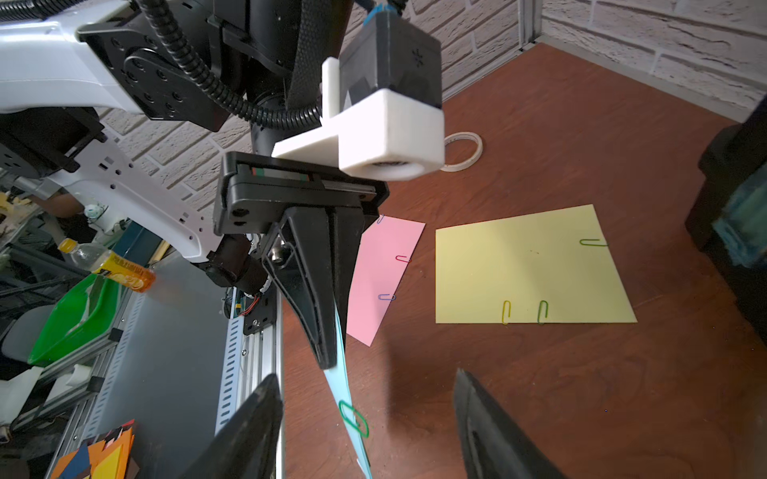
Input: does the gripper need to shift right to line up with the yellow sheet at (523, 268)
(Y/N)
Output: Y.
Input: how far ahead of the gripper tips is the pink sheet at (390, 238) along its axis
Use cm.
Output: The axial distance from the jaws to the pink sheet at (390, 238) is 36.8cm.
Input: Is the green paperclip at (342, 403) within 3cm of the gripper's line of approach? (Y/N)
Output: N.
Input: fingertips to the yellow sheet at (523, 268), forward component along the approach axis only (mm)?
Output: Looking down the gripper's axis, the fingertips are behind the yellow sheet at (523, 268) by 241mm.
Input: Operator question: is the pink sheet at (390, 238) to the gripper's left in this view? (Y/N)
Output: N.
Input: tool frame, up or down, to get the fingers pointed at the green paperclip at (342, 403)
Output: In gripper coordinates, the vertical direction toward the green paperclip at (342, 403) is down.
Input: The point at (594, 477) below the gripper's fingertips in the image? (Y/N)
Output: Y.
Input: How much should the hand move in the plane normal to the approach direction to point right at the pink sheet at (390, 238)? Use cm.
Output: The alignment correction needed for the pink sheet at (390, 238) in gripper coordinates is 3.2cm right and 13.3cm down.
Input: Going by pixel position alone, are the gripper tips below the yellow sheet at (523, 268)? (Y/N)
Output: Y.
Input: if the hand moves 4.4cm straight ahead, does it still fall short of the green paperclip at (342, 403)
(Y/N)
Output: N.
